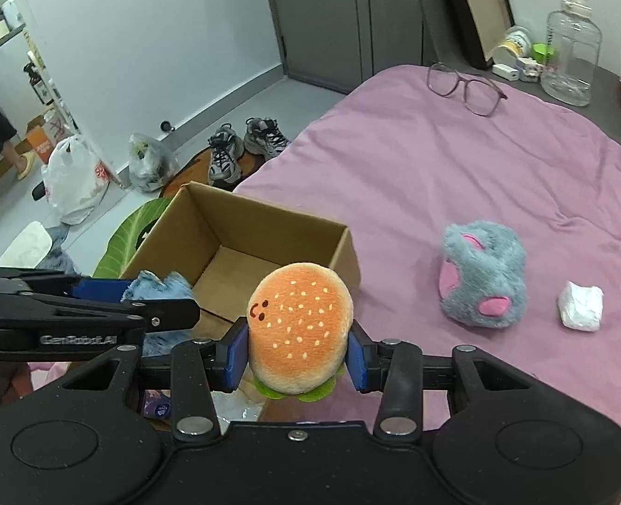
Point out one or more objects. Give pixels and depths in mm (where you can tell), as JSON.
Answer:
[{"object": "orange burger plush", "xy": [298, 331], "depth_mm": 122}, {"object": "clear jar", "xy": [571, 57]}, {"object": "grey-and-pink plush", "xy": [483, 275], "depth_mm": 237}]

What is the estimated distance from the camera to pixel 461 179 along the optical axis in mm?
369

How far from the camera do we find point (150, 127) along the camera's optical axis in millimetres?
1184

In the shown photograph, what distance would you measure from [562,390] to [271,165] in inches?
15.90

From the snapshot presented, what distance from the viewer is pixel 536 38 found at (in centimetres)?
68.0

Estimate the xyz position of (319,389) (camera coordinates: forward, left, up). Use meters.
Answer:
(0.127, -0.004, -0.053)

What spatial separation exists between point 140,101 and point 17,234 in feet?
2.819

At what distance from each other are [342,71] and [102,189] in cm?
108.4

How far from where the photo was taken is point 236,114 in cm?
138.3

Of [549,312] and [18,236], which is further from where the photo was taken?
[18,236]

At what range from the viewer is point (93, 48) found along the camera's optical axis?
85.0cm

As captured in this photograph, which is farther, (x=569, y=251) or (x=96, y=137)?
(x=96, y=137)

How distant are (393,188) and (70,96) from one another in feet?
3.820

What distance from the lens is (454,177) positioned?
0.372m

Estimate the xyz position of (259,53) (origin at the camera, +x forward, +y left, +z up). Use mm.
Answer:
(1365, 223, 890)

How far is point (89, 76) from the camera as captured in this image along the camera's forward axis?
2.956 ft

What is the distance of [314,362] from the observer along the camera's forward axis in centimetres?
11.9
